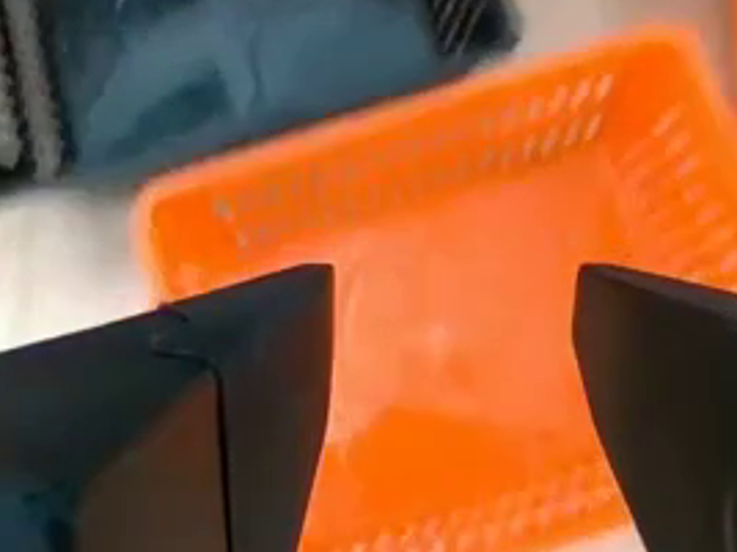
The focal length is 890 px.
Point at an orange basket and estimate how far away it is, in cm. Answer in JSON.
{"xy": [543, 168], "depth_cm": 29.5}
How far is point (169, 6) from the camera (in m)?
0.320
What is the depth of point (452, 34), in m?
0.302
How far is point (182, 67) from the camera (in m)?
0.313
